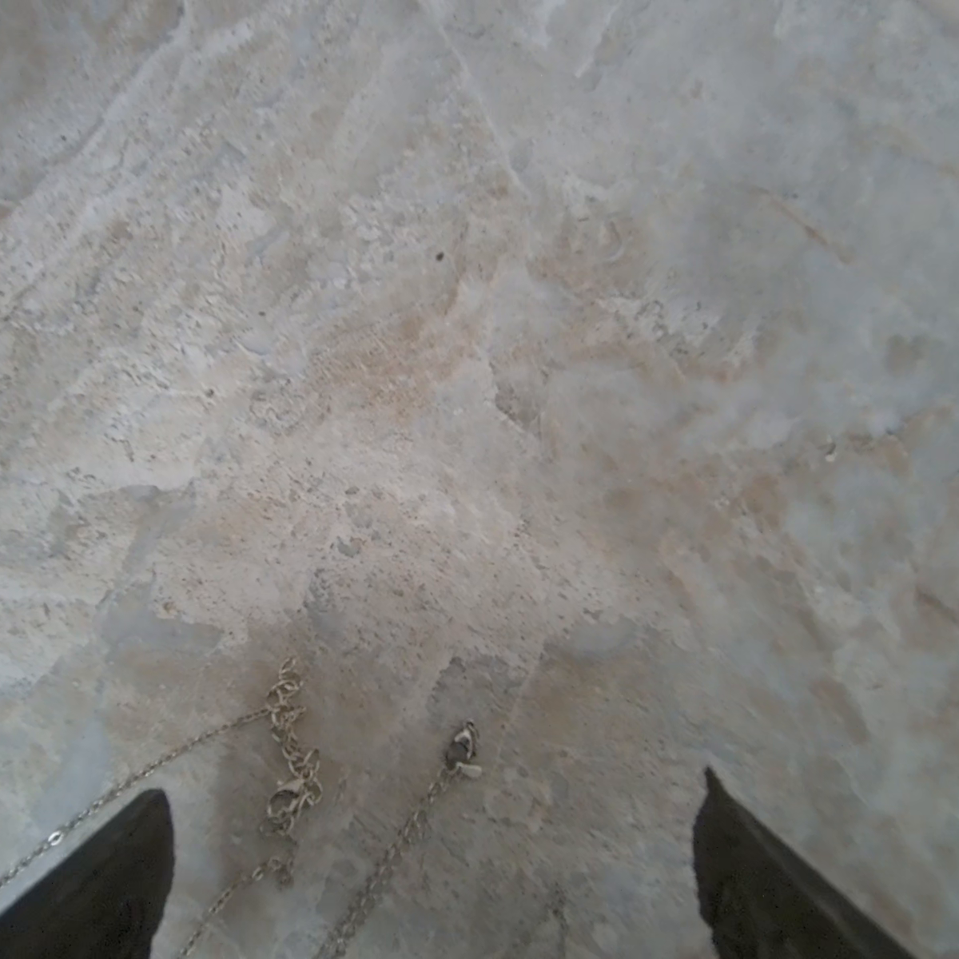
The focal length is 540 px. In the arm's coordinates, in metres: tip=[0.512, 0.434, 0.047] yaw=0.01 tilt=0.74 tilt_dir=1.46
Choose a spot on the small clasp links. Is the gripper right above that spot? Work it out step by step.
Small clasp links: at (292, 764)
Spot straight below the gripper: (417, 789)
Offset right in the image ≈ -0.027 m
Offset up in the image ≈ 0.005 m
Image right, in the arm's axes = (cos(yaw), sin(yaw)) = (cos(0.01), sin(0.01)) = (1.000, 0.010)
Image up, in the arm's axes = (-sin(yaw), cos(yaw)) = (-0.010, 1.000)
Move = offset right × image right + offset up × image up = -0.027 × (1.000, 0.010) + 0.005 × (-0.010, 1.000) = (-0.027, 0.005) m
Target = tip + move = (0.512, 0.434) + (-0.027, 0.005) = (0.485, 0.439) m
Length of the move = √((-0.027)² + 0.005²) = 0.027 m
Lined up (within 0.02 m)? 0.027 ≥ 0.02, so no
